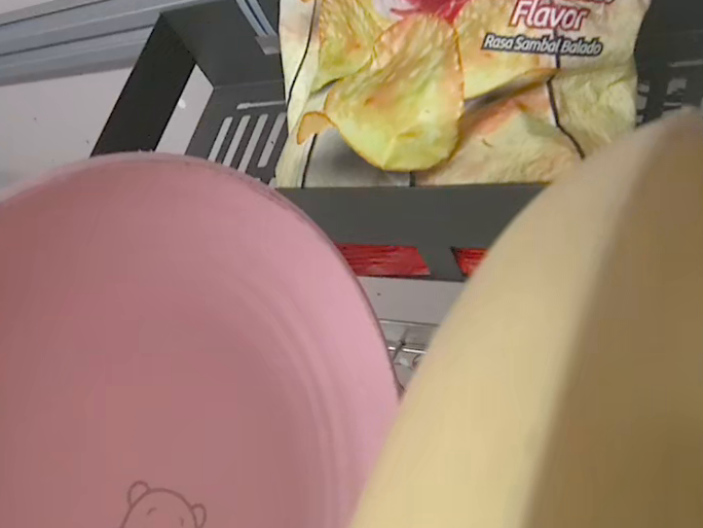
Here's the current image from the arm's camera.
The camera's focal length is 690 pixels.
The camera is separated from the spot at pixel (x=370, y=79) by 30.0 cm.
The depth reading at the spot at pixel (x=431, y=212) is 27.4 cm.
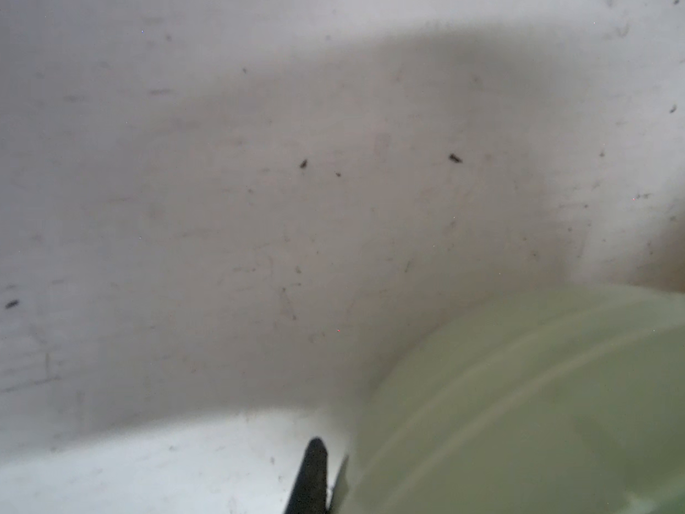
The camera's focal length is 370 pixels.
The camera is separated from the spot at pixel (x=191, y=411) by 9.9 cm.
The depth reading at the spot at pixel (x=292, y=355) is 10.0 cm.
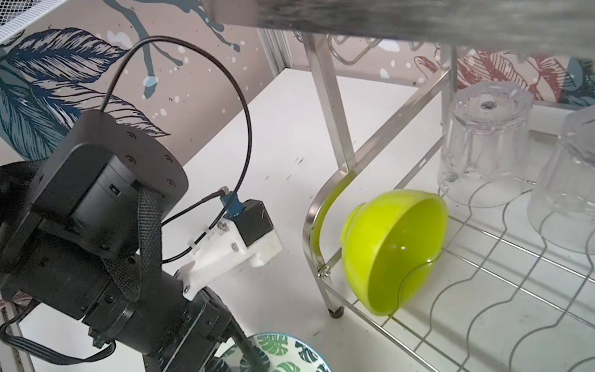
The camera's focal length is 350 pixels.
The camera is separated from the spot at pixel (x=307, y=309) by 41.0 cm.
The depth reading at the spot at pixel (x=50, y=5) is 46.2 cm.
